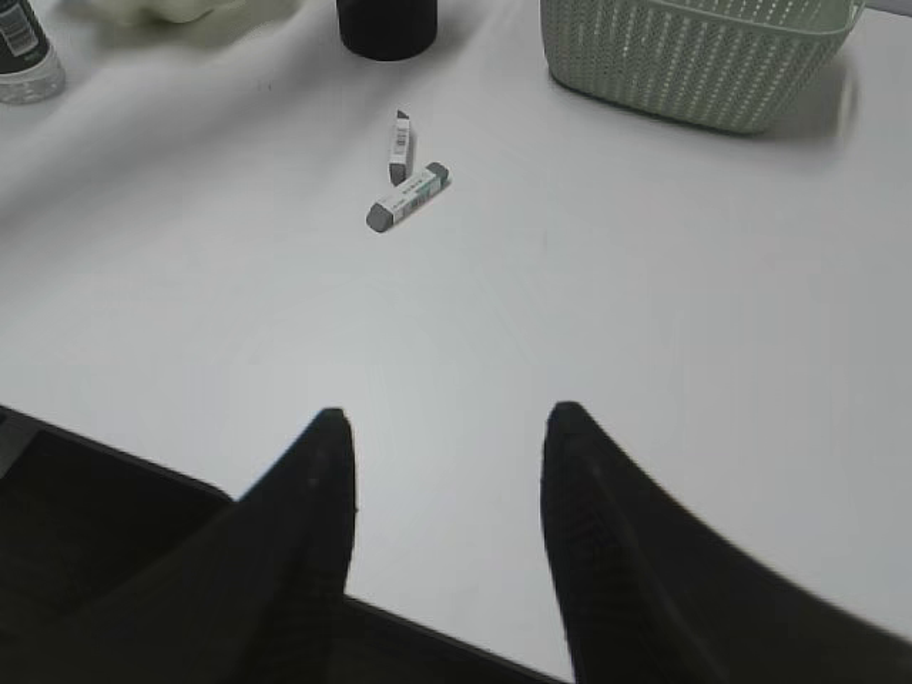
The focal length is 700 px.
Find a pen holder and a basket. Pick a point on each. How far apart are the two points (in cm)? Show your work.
Pen holder: pixel (381, 29), depth ≈ 51.8 cm
Basket: pixel (723, 64), depth ≈ 44.0 cm
Gap across the image ≈ 22.9 cm
Depth gap = 51.8 - 44.0 = 7.8 cm
Distance = √(gap across the image² + depth gap²) = √(22.9² + 7.8²) = 24.2 cm
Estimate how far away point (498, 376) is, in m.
0.374
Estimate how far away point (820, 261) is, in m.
0.421
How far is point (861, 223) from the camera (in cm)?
43.9
